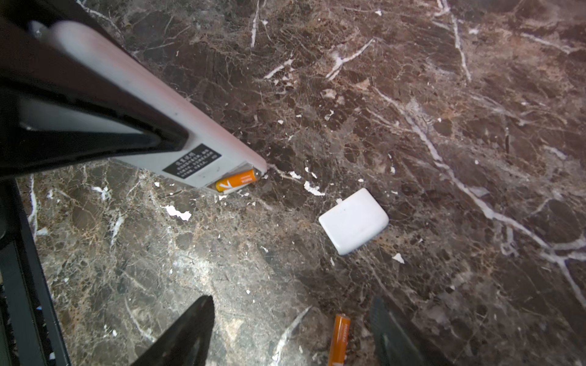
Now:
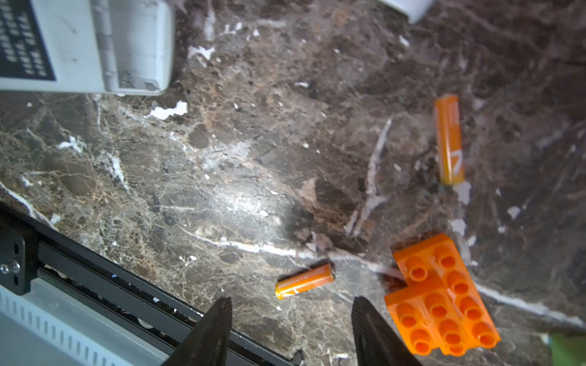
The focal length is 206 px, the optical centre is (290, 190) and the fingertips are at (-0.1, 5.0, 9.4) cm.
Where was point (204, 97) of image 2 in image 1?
[204, 219]
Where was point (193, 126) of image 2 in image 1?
[185, 231]
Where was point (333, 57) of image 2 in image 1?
[290, 245]
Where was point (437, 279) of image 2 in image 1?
out of view
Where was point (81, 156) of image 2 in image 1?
[101, 202]
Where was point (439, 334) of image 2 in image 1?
out of view
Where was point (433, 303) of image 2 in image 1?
out of view
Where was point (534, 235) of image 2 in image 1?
out of view
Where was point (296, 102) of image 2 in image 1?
[256, 258]
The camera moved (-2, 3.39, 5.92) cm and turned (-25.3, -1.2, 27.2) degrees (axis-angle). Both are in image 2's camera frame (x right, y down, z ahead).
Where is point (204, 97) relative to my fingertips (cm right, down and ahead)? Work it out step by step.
In image 1: (204, 219)
Lens distortion: small, but non-square pixels can throw off triangulation
Depth: about 14.0 cm
Right of the camera: about -5.8 cm
Down from the camera: about -5.9 cm
Offset = (right, down, depth) - fingertips = (-5.8, -5.9, 14.0) - (-0.1, 5.0, 9.4) = (-5.7, -10.9, 4.6) cm
Is that point where the fingertips would close? no
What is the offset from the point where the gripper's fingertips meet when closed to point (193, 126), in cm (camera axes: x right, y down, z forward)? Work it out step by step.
In image 1: (185, 231)
Lens distortion: small, but non-square pixels can throw off triangulation
Depth: about 14.5 cm
Right of the camera: about -6.8 cm
Down from the camera: about -4.2 cm
Offset = (right, down, depth) - fingertips = (-6.8, -4.2, 14.5) - (-0.1, 5.0, 9.4) = (-6.7, -9.2, 5.1) cm
Is that point where the fingertips would close? no
